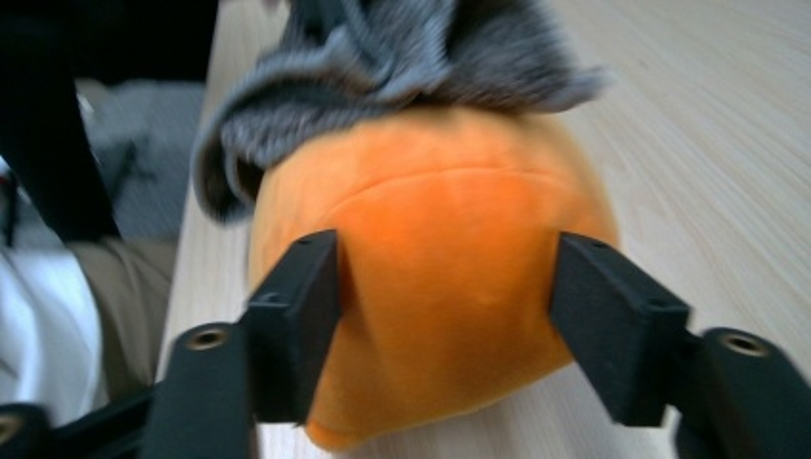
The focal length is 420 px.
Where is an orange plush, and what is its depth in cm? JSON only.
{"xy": [448, 188], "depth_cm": 8.8}
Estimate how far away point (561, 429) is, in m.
0.157
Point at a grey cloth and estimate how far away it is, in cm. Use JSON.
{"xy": [471, 52], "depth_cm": 9.8}
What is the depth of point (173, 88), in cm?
152.2
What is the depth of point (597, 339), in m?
0.077
